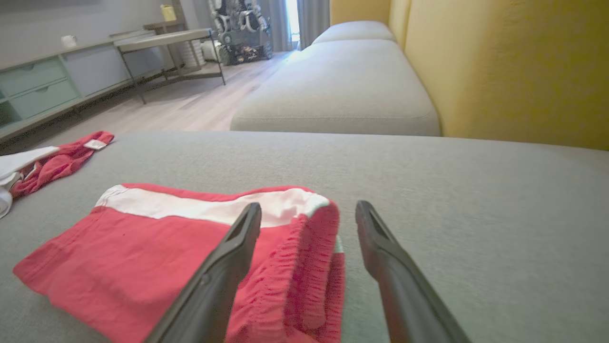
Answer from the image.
viewer distance to the surface at [260, 184] (inches): 11.8
the surface at [173, 259] vs the surface at [132, 162] nearer: surface at [173, 259]
camera-to-surface at [278, 92] distance (inches): 26.9
sensor-to-surface at [476, 295] distance (inches): 6.8
the surface at [490, 104] distance to camera (inches): 17.6
the surface at [136, 15] range from camera (inches): 97.4
true distance the surface at [173, 259] to the surface at [278, 92] (inches): 23.5
